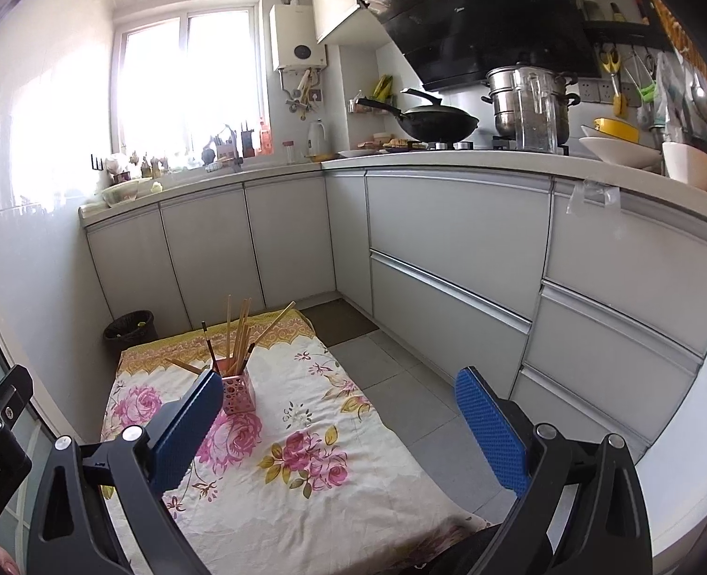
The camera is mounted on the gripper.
* **closest to lens, the steel pot @ x=506, y=103 or the spot at pixel x=227, y=455:** spot at pixel x=227, y=455
* **depth to the black wok @ x=439, y=120 (inches):** 35.0
* **camera range to the spot at pixel x=262, y=475 (inches):** 15.6
* **closest between the spot at pixel x=304, y=185 and the spot at pixel x=429, y=492:** spot at pixel x=429, y=492
* **camera-to-spot at pixel x=289, y=507 distance (inches):** 13.4
* **the spot at pixel x=359, y=295 z-depth (inches):** 54.8
* **depth to the spot at pixel x=415, y=342 (inches):** 41.6
* **the steel pot @ x=506, y=103–the black wok @ x=439, y=120 distance (inches):** 11.9
